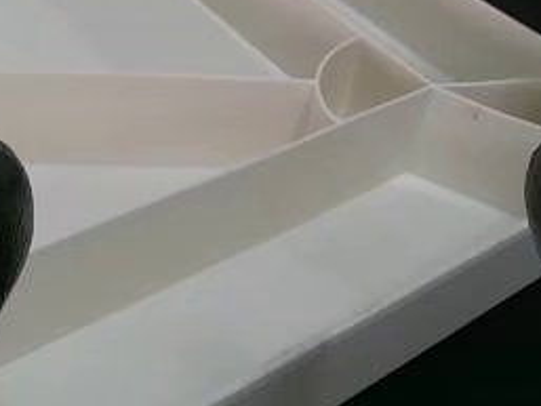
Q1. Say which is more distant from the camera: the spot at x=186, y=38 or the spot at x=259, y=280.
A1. The spot at x=186, y=38.

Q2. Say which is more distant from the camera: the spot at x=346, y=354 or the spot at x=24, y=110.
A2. The spot at x=24, y=110.

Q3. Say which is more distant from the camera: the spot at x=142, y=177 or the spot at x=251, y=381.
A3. The spot at x=142, y=177.

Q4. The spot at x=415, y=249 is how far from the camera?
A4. 208 mm.

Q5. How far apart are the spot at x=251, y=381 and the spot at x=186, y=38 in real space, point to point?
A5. 150 mm.

